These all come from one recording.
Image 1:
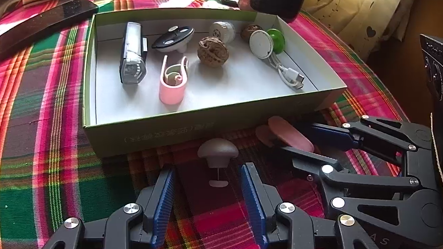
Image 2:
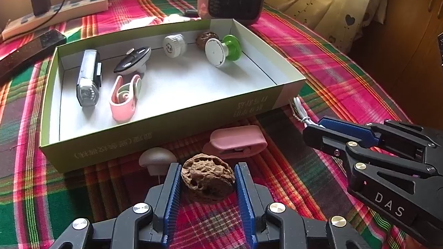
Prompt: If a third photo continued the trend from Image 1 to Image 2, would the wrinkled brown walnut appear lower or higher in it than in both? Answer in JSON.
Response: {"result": "lower"}

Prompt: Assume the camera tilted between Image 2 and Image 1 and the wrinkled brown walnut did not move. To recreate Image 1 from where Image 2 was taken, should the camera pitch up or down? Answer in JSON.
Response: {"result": "down"}

